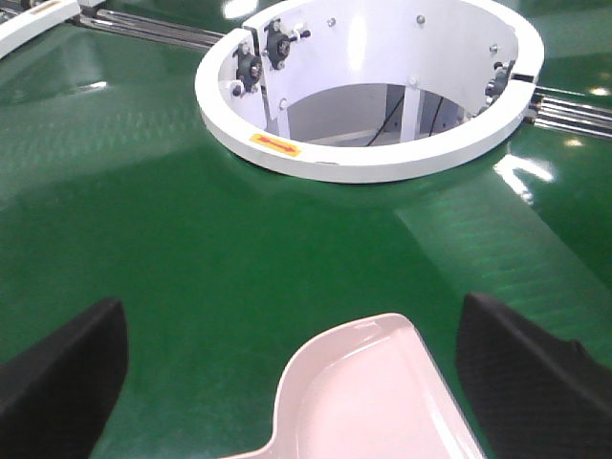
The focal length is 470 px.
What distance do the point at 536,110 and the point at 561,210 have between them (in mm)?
222

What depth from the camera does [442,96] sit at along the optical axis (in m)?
1.10

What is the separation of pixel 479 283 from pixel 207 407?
0.31m

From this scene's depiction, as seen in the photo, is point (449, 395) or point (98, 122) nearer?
point (449, 395)

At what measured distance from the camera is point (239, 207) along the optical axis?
2.082ft

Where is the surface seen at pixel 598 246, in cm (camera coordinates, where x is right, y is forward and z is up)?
(34.3, 54.1, -4.3)

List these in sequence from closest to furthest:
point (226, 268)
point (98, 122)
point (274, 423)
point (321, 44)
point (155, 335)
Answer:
point (274, 423), point (155, 335), point (226, 268), point (98, 122), point (321, 44)

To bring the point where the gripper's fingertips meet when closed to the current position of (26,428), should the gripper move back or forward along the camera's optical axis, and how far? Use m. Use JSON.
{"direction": "back", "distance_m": 0.049}

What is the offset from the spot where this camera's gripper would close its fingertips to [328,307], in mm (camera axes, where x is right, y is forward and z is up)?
(36, 391, -77)

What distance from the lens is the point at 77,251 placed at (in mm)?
600

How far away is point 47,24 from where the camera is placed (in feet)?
3.63

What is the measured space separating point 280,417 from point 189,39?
2.877ft

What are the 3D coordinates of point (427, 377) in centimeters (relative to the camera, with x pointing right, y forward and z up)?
(12.4, 44.5, -15.8)

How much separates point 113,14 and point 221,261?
87.0 centimetres

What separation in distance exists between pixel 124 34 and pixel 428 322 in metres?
0.94

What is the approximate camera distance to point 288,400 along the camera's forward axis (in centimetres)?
40.6

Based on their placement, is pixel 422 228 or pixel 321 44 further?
pixel 321 44

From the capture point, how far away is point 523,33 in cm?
83.3

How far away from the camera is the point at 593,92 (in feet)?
2.49

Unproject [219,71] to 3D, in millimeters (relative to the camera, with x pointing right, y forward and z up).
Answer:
(-132, 836, 240)

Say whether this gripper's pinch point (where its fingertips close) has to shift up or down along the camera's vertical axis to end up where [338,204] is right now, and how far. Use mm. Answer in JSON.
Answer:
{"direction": "up", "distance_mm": 35}

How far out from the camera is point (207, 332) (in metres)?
0.50

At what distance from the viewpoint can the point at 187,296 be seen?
53.8 cm

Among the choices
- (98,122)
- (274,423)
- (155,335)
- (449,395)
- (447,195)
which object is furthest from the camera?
(98,122)

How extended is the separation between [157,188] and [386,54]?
674mm

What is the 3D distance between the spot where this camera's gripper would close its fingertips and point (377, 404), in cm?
35.3

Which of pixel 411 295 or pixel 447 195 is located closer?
pixel 411 295
